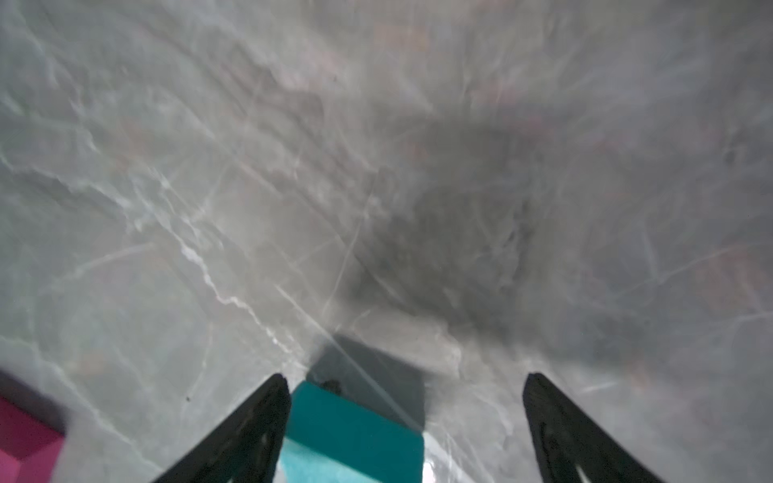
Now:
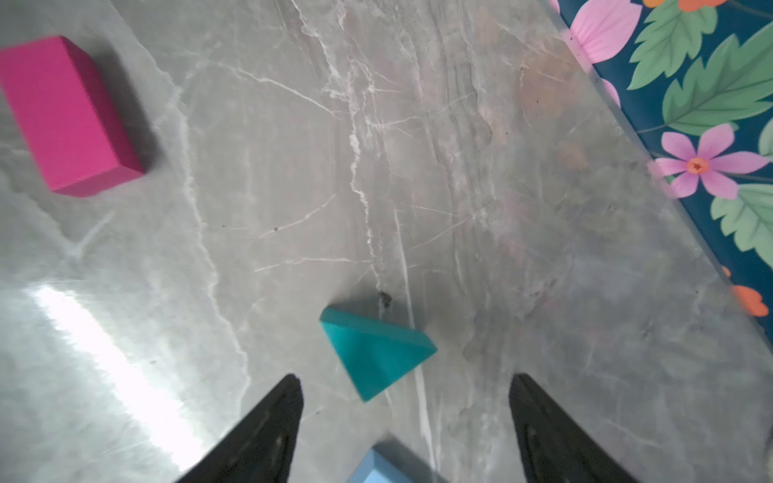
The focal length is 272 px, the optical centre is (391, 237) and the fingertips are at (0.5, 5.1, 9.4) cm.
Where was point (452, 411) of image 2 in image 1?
[493, 449]
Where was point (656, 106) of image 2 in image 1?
out of view
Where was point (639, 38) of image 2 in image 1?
out of view
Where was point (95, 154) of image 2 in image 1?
out of view
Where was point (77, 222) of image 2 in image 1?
out of view
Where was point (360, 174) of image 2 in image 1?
[218, 281]
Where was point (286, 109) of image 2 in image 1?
[114, 280]
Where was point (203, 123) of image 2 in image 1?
[69, 355]
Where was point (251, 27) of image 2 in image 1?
[36, 233]
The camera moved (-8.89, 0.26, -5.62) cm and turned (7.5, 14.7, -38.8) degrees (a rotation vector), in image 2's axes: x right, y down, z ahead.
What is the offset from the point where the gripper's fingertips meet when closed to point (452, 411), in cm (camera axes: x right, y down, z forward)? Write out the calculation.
In image 1: (493, 449)
Lens distortion: small
Corrected for the turn = (493, 449) rotated by (-7.5, -14.7, 38.8) degrees = (247, 510)
Shift in x = 247 - 452 = -205 px
Pixels from centre = 247 - 391 = -144 px
Depth = (focal length · move right - pixels from centre · move ahead) / shift = (272 · (-8.89) - (-144) · (-5.62)) / (-205) = (-2418.08 - 809.28) / (-205) = -3227.36 / (-205) = 15.7 cm
Right of the camera ≈ 3.6 cm
Down from the camera ≈ 9.3 cm
From the fingertips = (right, down, depth) - fingertips = (3.6, 9.3, 15.7) - (0.5, 5.1, 9.4) = (3.1, 4.2, 6.3) cm
Between the fingers? no
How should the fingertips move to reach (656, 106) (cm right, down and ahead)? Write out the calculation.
In image 1: out of view, so can't triangulate
Depth ≈ 19.6 cm
Right of the camera ≈ 19.2 cm
Down from the camera ≈ -8.9 cm
From the fingertips = (right, down, depth) - fingertips = (19.2, -8.9, 19.6) - (0.5, 5.1, 9.4) = (18.7, -14.0, 10.2) cm
Between the fingers? no
